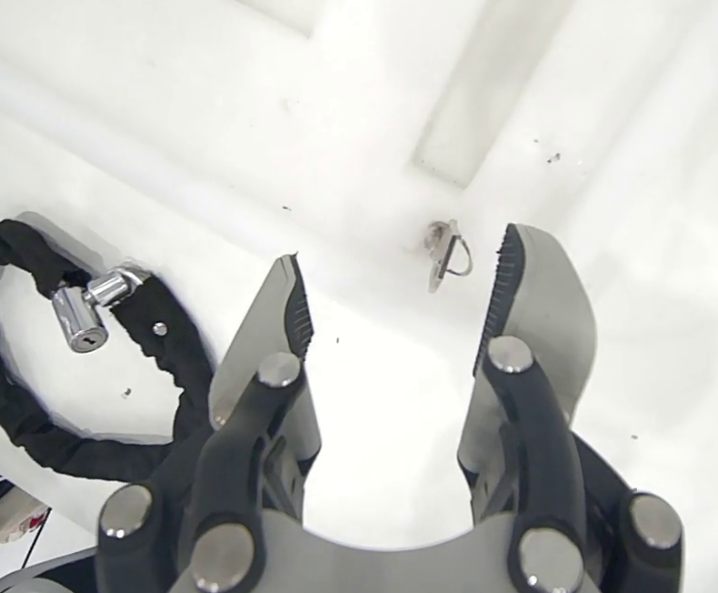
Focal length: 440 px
(1) Tell me the distance between pixel [605, 35] and pixel [45, 69]. Report lengths in m. Return JSON.
Solution: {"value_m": 0.209}
(2) At what distance from the camera does pixel [45, 69] appear, in m? Return JSON.
Solution: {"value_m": 0.173}
(3) Is the camera closer to pixel [587, 13] than to pixel [563, 284]? Return JSON.
Solution: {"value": false}
